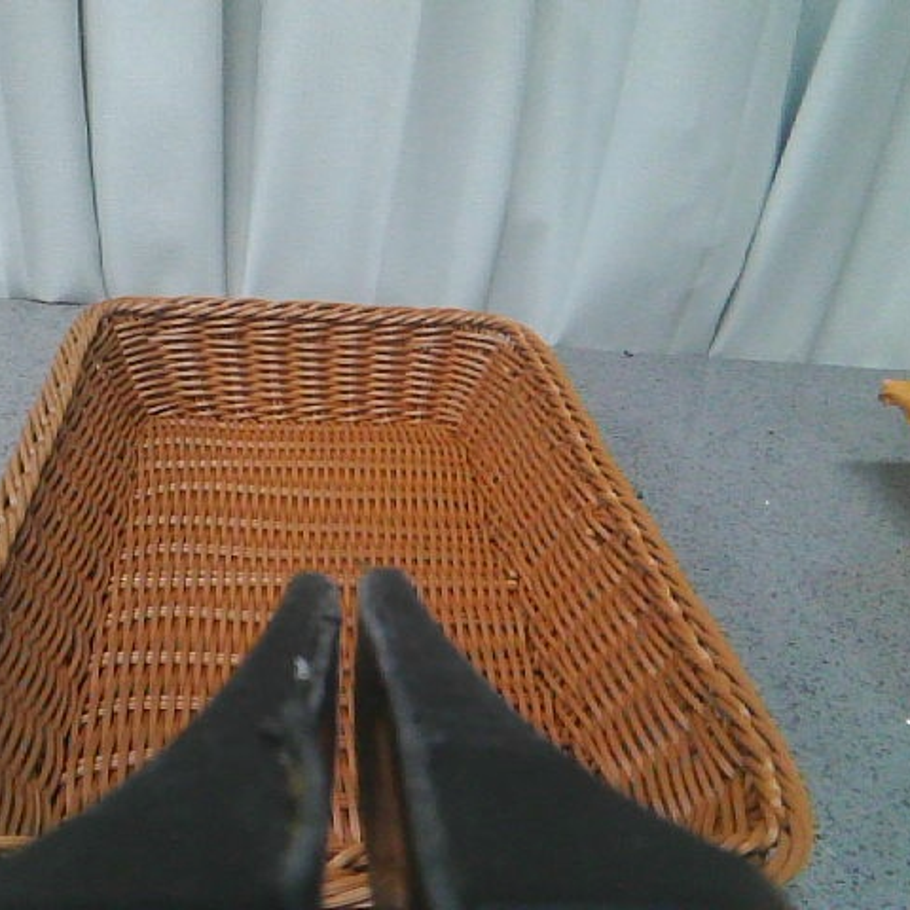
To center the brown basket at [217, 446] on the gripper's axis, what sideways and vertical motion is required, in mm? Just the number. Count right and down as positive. -60, 108
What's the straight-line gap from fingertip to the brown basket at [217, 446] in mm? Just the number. 363
